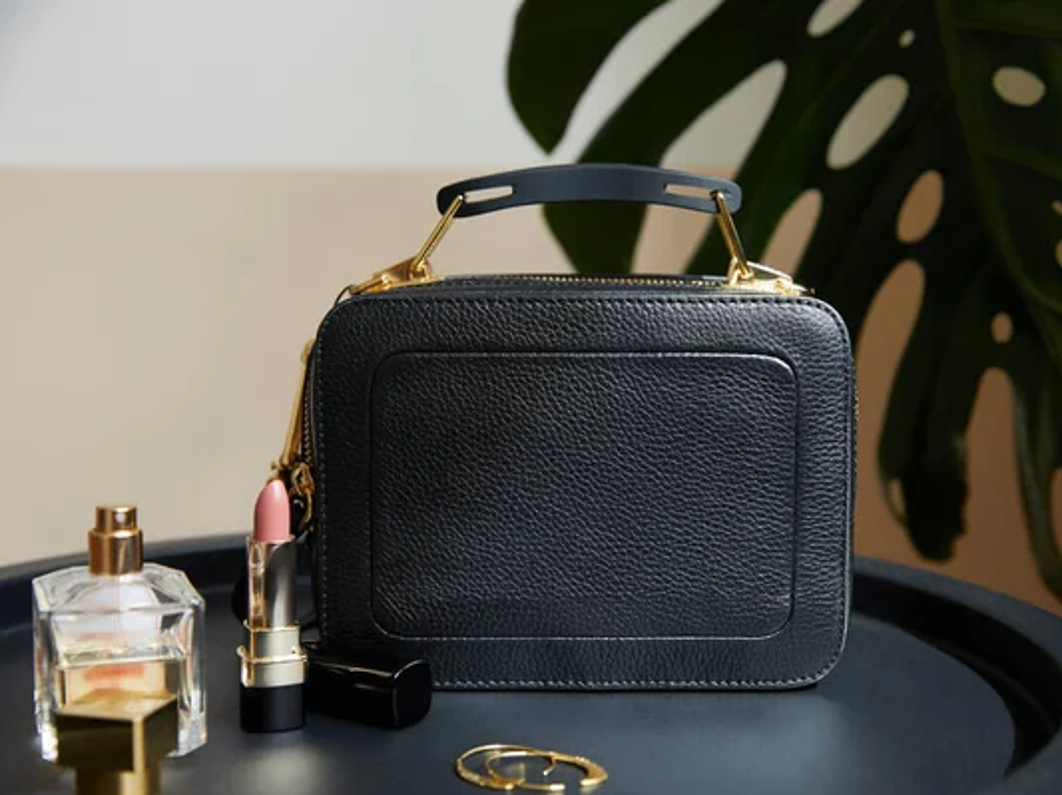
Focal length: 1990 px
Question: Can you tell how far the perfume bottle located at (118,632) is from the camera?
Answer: Estimated at 27.5 in.

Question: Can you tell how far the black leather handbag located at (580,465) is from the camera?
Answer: Estimated at 30.0 in.

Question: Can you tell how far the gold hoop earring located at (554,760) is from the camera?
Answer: Estimated at 27.4 in.

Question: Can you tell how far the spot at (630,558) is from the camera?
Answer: Estimated at 30.1 in.

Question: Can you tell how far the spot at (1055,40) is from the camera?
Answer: Estimated at 38.5 in.

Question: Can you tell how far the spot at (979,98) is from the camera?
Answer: Estimated at 39.9 in.

